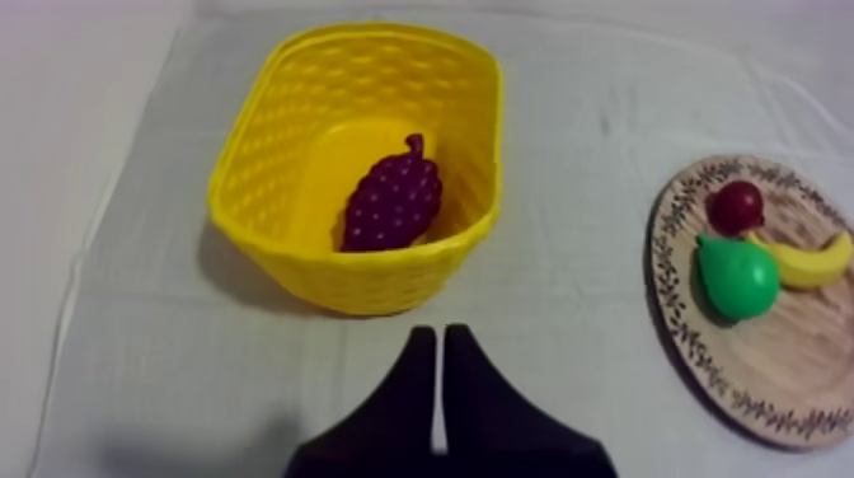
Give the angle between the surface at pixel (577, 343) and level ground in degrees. 0
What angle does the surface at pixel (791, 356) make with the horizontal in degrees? 2
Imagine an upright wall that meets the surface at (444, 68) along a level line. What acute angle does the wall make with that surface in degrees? 7
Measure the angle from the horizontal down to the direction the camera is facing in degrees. 59
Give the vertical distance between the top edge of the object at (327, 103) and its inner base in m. 0.113
